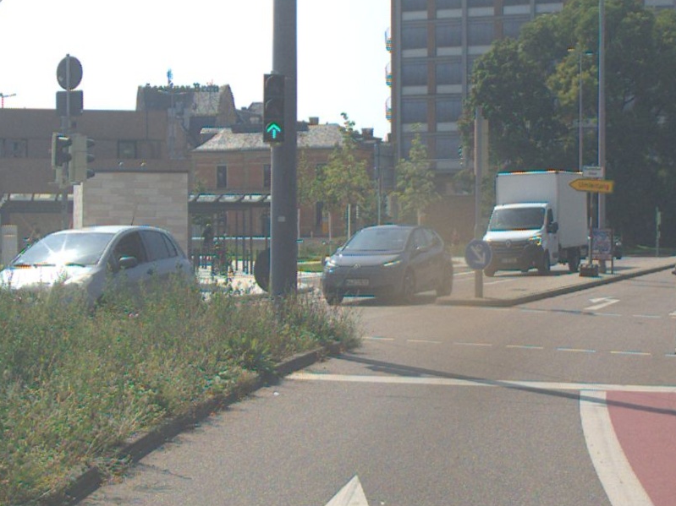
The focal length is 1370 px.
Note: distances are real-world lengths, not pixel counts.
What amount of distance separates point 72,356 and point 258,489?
2.71m

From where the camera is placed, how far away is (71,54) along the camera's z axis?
25.1 meters

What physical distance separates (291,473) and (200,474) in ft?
1.86

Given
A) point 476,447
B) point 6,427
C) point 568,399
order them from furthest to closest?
point 568,399 → point 476,447 → point 6,427

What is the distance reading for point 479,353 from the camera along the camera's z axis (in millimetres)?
16639

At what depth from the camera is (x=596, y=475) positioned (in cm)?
876

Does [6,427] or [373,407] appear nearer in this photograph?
[6,427]

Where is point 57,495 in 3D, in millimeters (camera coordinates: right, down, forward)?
(-1466, 1210, 7115)

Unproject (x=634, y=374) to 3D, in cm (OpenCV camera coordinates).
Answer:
(315, 124, 1470)

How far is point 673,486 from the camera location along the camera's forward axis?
833 centimetres

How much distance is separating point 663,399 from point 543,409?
1.57 meters

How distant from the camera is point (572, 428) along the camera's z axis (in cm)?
1075

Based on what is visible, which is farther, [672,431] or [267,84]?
[267,84]

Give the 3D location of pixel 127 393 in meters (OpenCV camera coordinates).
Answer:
(-1.40, 0.89, 9.05)

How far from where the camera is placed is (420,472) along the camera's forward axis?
859cm

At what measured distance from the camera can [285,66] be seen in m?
17.0

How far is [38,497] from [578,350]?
11587mm

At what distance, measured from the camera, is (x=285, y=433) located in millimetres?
10114

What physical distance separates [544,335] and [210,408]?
916cm

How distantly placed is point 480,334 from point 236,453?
34.4 ft

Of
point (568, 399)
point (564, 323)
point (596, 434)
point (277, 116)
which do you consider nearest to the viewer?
point (596, 434)

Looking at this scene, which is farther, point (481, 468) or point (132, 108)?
point (132, 108)

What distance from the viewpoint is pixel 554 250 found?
4416 centimetres
